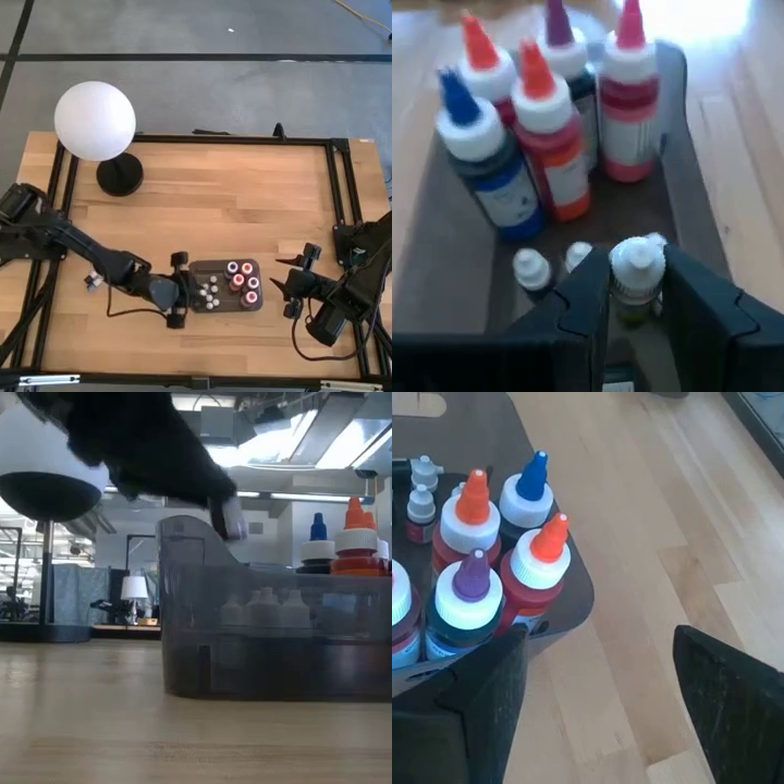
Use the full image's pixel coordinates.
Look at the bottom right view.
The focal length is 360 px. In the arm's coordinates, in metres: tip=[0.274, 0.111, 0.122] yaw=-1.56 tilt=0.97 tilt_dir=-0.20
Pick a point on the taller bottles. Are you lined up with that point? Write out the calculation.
Taller bottles: at (472, 522)
Spot straight below the gripper: (520, 736)
Offset right in the image: about -0.046 m
Offset up in the image: about 0.064 m
Image right, in the arm's axes = (cos(yaw), sin(yaw)) = (cos(-1.56), sin(-1.56)) = (0.011, -1.000)
Image up, in the arm's axes = (-sin(yaw), cos(yaw)) = (1.000, 0.011)
Move = offset right * image right + offset up * image up = -0.046 * (0.011, -1.000) + 0.064 * (1.000, 0.011) = (0.063, 0.047) m
Target = tip + move = (0.274, 0.111) + (0.063, 0.047) = (0.337, 0.158) m
Length of the move = sqrt(0.063^2 + 0.047^2) = 0.079 m
Lined up (within 0.02 m)? 0.079 >= 0.02, so no
